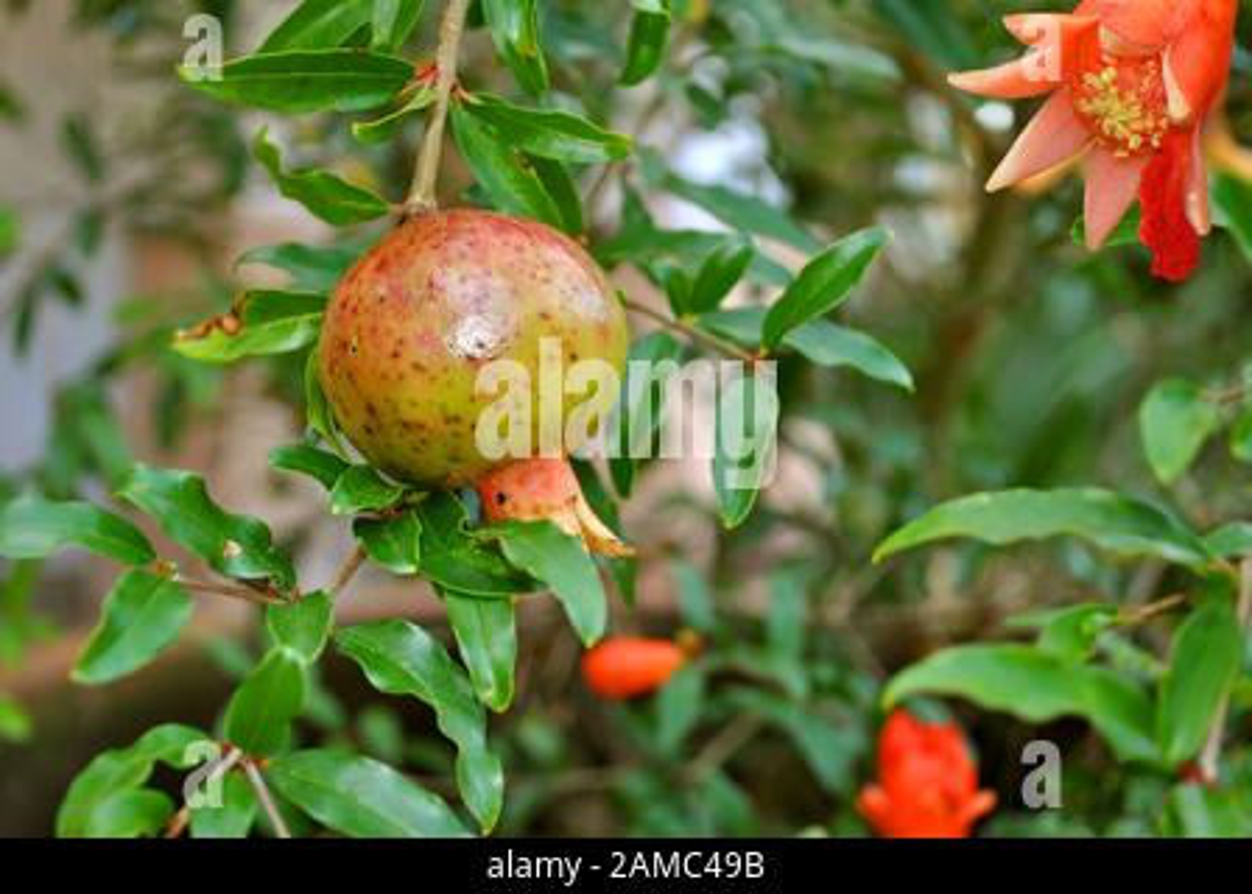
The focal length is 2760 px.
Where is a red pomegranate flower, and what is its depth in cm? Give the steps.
Position in the image: (923, 783)
Endpoints: (892, 716), (951, 836)
Span in pixels = sqrt((951 - 892)^2 + (836 - 716)^2) = 134 px
Real span ≈ 3.5 cm
Depth = focal length * real span / span in pixels = 2760 * 3.5 / 134 = 72.1 cm
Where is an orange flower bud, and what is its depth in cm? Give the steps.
Position in the image: (630, 666)
Endpoints: (582, 674), (686, 657)
Span in pixels = sqrt((686 - 582)^2 + (674 - 657)^2) = 105 px
Real span ≈ 3.2 cm
Depth = focal length * real span / span in pixels = 2760 * 3.2 / 105 = 84.1 cm
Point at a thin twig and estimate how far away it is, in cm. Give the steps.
Position in the image: (691, 331)
Endpoints: (621, 300), (755, 361)
Span in pixels = sqrt((755 - 621)^2 + (361 - 300)^2) = 147 px
Real span ≈ 2.9 cm
Depth = focal length * real span / span in pixels = 2760 * 2.9 / 147 = 54.4 cm
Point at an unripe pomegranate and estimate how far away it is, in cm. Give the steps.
Position in the image: (448, 345)
Endpoints: (423, 216), (521, 518)
Span in pixels = sqrt((521 - 423)^2 + (518 - 216)^2) = 318 px
Real span ≈ 5.3 cm
Depth = focal length * real span / span in pixels = 2760 * 5.3 / 318 = 46.0 cm
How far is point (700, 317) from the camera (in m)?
0.56
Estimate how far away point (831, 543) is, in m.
0.96
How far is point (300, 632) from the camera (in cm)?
47.9
